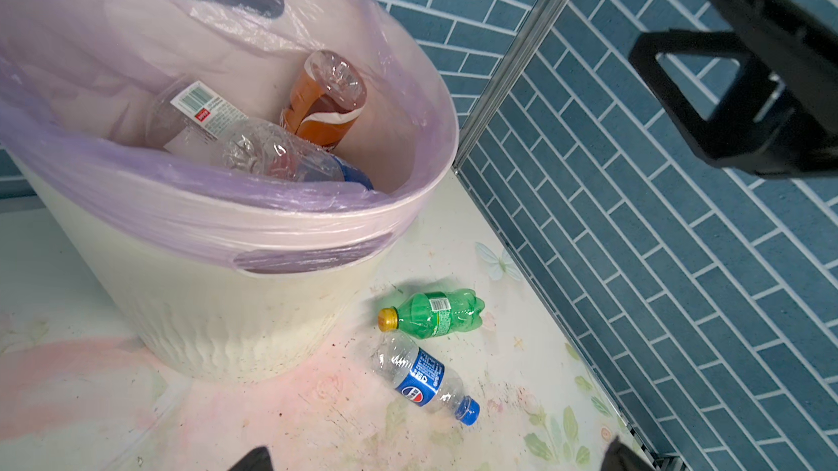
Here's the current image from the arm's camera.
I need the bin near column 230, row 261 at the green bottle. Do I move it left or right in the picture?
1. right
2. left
1.

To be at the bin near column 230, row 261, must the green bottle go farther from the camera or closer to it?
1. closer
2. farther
1.

